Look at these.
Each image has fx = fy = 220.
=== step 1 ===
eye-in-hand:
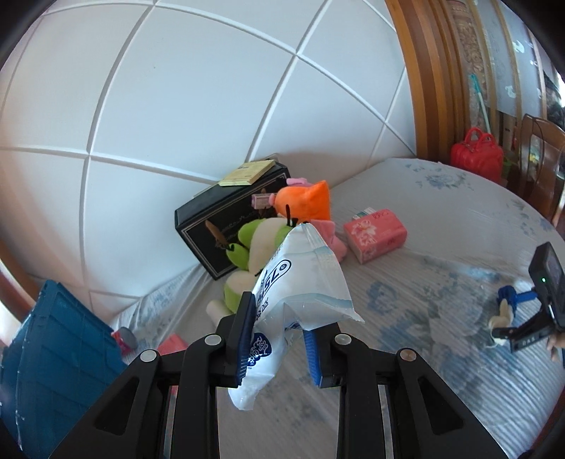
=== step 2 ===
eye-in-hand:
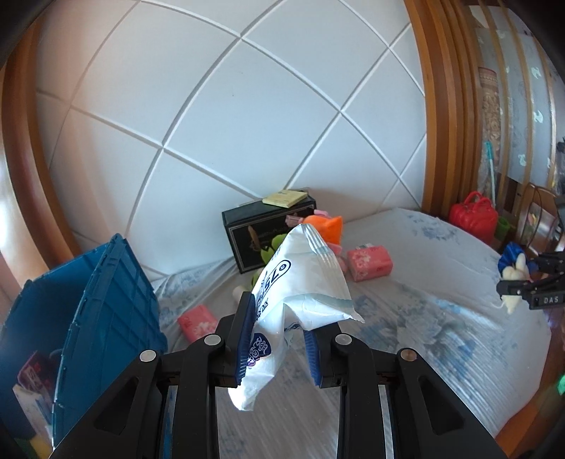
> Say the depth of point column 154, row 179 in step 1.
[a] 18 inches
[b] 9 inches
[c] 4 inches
a
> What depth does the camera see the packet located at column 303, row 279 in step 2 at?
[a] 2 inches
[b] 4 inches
b
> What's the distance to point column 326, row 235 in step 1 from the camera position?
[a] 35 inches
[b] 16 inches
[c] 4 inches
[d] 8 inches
b
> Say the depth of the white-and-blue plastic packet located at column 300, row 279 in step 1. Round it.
4 inches
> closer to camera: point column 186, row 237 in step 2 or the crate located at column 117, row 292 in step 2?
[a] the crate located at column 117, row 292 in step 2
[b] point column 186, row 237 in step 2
a
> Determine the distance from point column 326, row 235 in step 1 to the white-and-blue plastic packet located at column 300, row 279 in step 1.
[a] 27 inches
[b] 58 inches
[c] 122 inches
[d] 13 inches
d
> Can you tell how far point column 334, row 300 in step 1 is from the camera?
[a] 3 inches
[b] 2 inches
a
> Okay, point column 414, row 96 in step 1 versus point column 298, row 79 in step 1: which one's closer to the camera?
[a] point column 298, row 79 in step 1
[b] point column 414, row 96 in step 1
a
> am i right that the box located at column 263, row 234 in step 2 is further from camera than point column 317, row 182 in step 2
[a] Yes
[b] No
b
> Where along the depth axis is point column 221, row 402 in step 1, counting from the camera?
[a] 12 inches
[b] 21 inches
a
